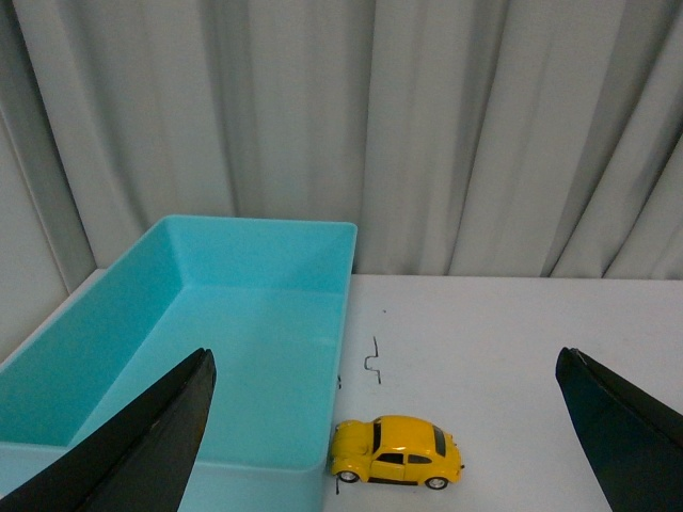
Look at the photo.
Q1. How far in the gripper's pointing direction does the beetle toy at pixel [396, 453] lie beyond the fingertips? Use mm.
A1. roughly 128 millimeters

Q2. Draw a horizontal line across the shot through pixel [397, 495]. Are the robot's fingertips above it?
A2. yes

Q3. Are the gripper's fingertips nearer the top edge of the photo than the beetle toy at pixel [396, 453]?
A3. yes

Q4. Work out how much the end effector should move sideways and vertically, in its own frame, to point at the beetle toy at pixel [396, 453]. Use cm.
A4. right: 3.3 centimeters / down: 21.6 centimeters

